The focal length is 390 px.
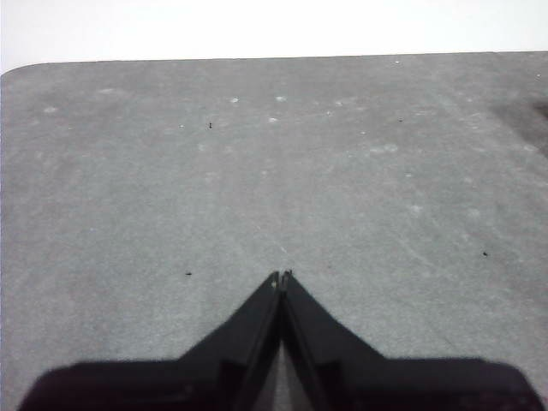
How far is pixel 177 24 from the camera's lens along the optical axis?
0.647 m

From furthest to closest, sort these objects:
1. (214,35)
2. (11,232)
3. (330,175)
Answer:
(214,35) → (330,175) → (11,232)

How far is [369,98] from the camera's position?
0.537 m

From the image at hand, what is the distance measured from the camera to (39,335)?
23.3 cm

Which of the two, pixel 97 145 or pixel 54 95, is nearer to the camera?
pixel 97 145

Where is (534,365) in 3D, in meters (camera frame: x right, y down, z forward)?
(0.142, 0.089, 0.218)

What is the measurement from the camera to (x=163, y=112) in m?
0.496

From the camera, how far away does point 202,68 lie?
641 mm

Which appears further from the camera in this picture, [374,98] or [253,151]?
[374,98]

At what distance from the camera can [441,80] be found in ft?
1.950

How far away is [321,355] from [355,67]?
636 mm

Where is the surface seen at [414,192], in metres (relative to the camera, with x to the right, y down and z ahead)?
(0.123, -0.013, 0.355)

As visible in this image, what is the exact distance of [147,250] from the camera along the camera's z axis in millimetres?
293

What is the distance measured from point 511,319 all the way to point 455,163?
0.194m

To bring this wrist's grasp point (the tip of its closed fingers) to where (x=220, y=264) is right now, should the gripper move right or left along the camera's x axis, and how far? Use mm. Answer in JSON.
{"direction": "left", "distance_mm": 43}

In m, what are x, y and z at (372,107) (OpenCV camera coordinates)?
(0.121, -0.130, 0.512)

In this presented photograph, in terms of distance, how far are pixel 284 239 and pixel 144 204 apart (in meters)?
0.130

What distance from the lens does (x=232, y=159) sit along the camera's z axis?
40.2cm

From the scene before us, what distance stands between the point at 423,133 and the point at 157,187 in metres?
0.301

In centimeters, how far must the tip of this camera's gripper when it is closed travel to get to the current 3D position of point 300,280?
13.8

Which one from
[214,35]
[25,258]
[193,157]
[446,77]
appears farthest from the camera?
[214,35]

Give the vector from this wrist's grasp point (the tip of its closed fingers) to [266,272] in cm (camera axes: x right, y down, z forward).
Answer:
(-1.0, 2.0, 14.1)

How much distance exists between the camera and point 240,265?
11.04 inches

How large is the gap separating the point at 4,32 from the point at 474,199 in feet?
2.407

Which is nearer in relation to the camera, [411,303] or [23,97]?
[411,303]

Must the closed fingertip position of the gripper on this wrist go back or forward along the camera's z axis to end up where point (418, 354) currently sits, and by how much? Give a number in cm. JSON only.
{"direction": "forward", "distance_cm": 9.1}

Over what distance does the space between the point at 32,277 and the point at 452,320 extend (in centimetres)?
28.0
